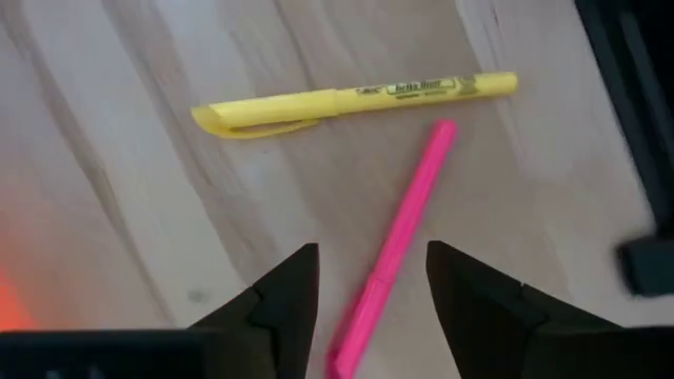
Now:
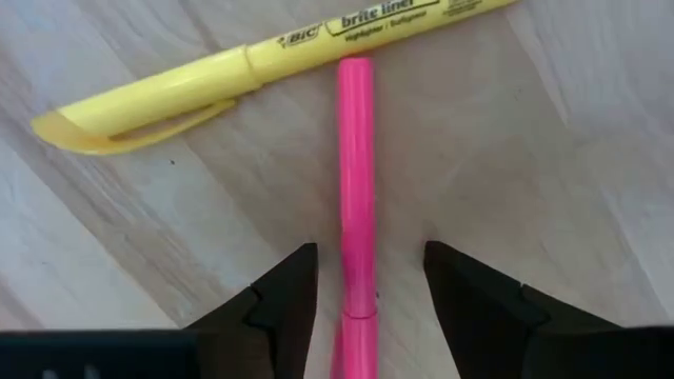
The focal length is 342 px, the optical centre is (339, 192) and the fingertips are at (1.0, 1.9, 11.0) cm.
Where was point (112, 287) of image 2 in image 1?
[198, 232]
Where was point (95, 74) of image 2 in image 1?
[232, 87]
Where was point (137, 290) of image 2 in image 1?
[215, 238]
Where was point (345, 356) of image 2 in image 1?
[359, 310]
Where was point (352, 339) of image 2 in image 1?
[370, 298]
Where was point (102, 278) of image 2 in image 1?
[194, 226]
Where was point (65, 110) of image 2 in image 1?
[214, 105]
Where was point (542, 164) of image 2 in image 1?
[505, 195]
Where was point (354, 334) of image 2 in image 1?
[373, 294]
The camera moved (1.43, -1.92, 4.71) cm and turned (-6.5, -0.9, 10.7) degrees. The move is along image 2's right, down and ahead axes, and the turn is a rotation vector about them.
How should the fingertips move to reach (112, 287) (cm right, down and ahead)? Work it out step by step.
In image 1: (198, 232)
Lens distortion: small
Without the rotation = (198, 232) rotated by (6.5, 0.9, -10.7) degrees = (212, 218)
Disparity in x = 212 - 112 = 100 px
Pixels from centre = 212 - 339 = -127 px
Depth = (focal length * move right - pixels from centre * move ahead) / disparity = (342 * 1.43 - (-127) * 4.71) / 100 = (489.06 - (-598.17)) / 100 = 1087.23 / 100 = 10.9 cm
Right of the camera = (x - centre x) * depth / focal length = (112 - 339) * 10.9 / 342 = -7.2 cm
Down from the camera = (y - centre y) * depth / focal length = (287 - 192) * 10.9 / 342 = 3.0 cm
Offset = (right, down, depth) - fingertips = (-7.2, 3.0, 10.9) - (1.0, 1.9, 11.0) = (-8.2, 1.1, -0.1) cm
Between the fingers? no
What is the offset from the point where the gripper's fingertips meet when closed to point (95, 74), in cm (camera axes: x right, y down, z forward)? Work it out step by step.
In image 1: (232, 87)
Lens distortion: small
Without the rotation = (232, 87) rotated by (6.5, 0.9, -10.7) degrees = (212, 66)
Disparity in x = 212 - 95 = 117 px
Pixels from centre = 212 - 339 = -127 px
Depth = (focal length * move right - pixels from centre * move ahead) / disparity = (342 * 1.43 - (-127) * 4.71) / 117 = (489.06 - (-598.17)) / 117 = 1087.23 / 117 = 9.3 cm
Right of the camera: about -6.8 cm
Down from the camera: about -3.3 cm
Offset = (right, down, depth) - fingertips = (-6.8, -3.3, 9.3) - (1.0, 1.9, 11.0) = (-7.8, -5.2, -1.7) cm
Between the fingers? no
